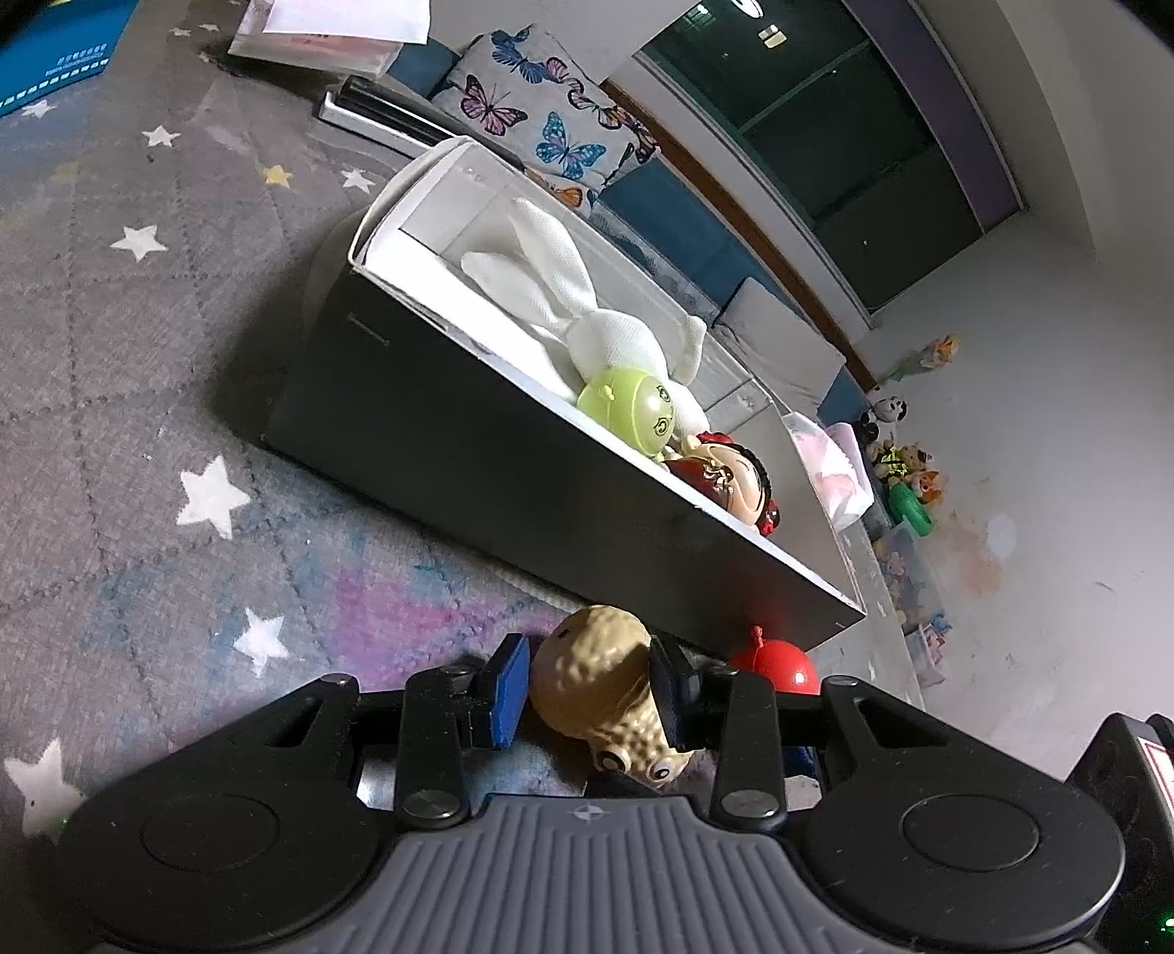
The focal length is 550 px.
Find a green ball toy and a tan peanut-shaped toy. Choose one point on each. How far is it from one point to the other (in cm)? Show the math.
Green ball toy: pixel (629, 402), depth ≈ 24.4 cm
Tan peanut-shaped toy: pixel (588, 674), depth ≈ 14.8 cm
Gap across the image ≈ 9.7 cm
Depth gap = 24.4 - 14.8 = 9.6 cm
Total distance = sqrt(gap across the image^2 + depth gap^2) = sqrt(9.7^2 + 9.6^2) = 13.6 cm
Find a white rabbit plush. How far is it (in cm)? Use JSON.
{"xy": [601, 339], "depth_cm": 28.5}
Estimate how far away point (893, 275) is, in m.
2.549
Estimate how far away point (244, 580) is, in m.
0.125
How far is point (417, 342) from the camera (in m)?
0.122
